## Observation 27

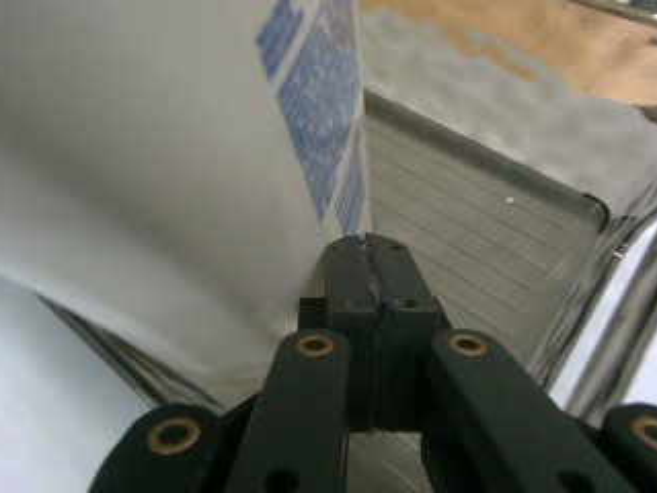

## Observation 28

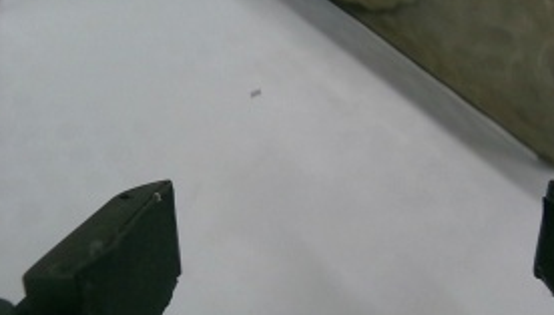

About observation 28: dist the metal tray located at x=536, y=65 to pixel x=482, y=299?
Approx. 10.1 centimeters

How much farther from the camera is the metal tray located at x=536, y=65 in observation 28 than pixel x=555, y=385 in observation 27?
2.4 centimeters

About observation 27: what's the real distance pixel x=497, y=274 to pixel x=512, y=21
Approx. 8.8 centimeters

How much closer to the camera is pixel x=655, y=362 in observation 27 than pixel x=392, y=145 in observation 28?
5.3 centimeters

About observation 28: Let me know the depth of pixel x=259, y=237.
Approx. 18.9 centimeters

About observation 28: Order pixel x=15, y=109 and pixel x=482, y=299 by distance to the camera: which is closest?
Pixel x=482, y=299

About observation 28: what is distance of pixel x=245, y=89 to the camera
Approx. 23.1 centimeters

